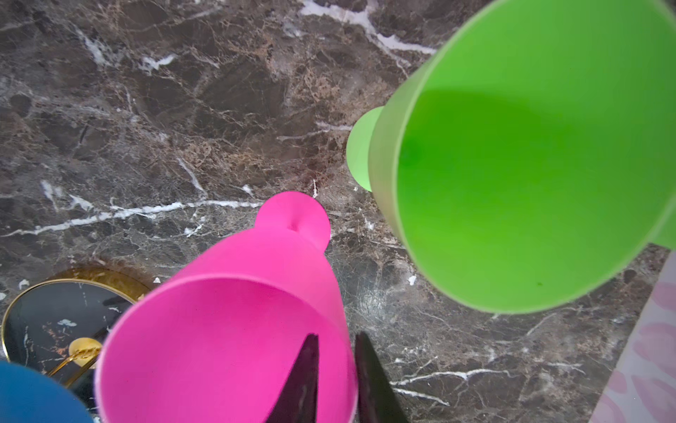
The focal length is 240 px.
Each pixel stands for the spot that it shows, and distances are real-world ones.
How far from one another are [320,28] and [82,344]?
0.358 metres

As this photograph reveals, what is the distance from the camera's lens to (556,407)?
32.0cm

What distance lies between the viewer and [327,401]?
0.099 m

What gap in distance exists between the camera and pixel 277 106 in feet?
0.686

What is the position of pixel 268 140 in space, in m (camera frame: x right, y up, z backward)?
(-0.061, 0.062, -0.215)

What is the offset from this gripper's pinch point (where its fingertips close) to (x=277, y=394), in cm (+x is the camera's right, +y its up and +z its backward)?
(-2.8, -3.5, -2.5)

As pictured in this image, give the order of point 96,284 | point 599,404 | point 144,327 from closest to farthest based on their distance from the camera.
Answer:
1. point 144,327
2. point 96,284
3. point 599,404

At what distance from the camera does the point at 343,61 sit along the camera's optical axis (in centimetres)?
20.3

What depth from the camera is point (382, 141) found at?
0.075 metres

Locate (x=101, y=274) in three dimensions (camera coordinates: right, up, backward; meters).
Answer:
(-0.230, -0.056, -0.231)

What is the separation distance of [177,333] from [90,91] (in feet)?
0.724

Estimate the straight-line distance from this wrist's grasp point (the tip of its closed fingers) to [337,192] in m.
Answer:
0.152

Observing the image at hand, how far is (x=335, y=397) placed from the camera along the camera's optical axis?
0.313 feet

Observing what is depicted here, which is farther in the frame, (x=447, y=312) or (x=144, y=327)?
(x=447, y=312)

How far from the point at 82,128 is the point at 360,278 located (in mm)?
286

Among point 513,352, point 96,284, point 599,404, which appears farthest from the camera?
point 599,404

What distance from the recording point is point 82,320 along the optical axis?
0.228 meters

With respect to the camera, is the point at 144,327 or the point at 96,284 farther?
the point at 96,284

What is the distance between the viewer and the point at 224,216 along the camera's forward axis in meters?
0.231

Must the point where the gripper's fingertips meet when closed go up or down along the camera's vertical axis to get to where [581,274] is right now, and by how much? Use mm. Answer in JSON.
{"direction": "up", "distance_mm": 32}

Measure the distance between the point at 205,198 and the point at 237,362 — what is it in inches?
6.00

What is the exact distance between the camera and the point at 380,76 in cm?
20.8

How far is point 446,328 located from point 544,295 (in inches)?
9.20

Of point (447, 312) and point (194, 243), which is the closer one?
point (194, 243)

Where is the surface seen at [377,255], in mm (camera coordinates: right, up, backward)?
(43, -42, -249)

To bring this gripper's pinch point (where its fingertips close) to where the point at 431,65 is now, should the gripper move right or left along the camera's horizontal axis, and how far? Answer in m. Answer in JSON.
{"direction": "right", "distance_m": 0.024}

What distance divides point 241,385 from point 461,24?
0.949 feet
